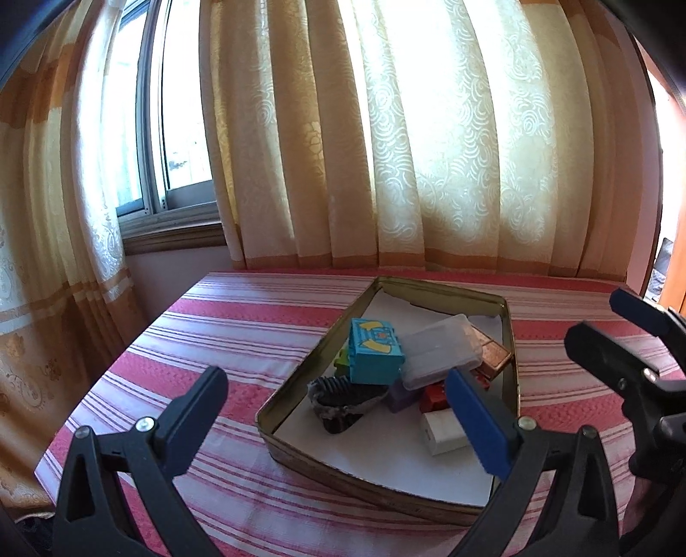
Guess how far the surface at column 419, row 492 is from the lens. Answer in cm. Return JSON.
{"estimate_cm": 15.0}
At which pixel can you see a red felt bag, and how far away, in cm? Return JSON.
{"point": null, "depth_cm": null}
